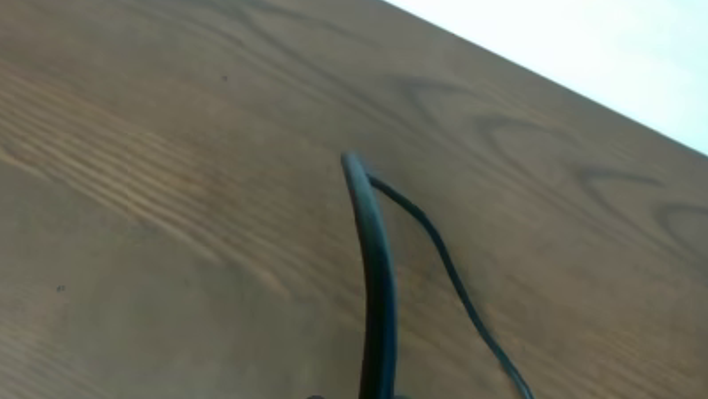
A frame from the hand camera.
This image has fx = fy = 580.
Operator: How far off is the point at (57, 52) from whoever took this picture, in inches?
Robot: 20.8
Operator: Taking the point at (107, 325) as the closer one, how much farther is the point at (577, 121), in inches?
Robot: 7.5
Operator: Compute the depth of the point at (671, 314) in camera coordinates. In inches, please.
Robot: 20.6
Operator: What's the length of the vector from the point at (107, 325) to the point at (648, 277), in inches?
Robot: 18.7
